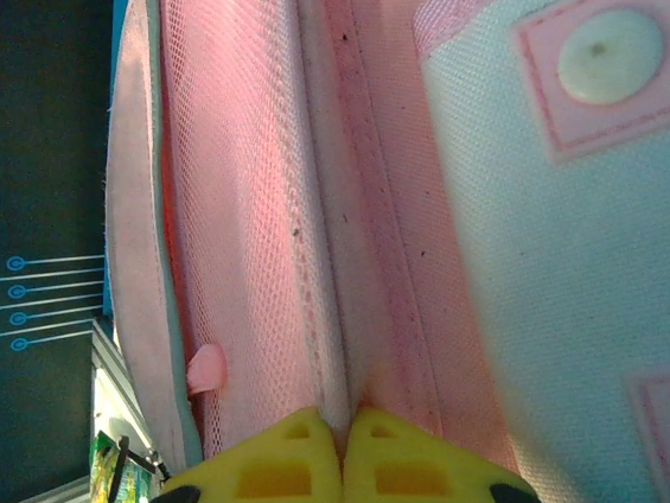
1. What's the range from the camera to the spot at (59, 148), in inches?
21 inches
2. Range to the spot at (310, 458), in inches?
3 inches
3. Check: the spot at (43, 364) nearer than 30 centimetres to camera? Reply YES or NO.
NO
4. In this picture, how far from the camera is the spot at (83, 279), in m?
0.60 metres
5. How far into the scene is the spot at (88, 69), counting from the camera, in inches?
20 inches
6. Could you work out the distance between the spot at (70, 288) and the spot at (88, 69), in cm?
27 centimetres
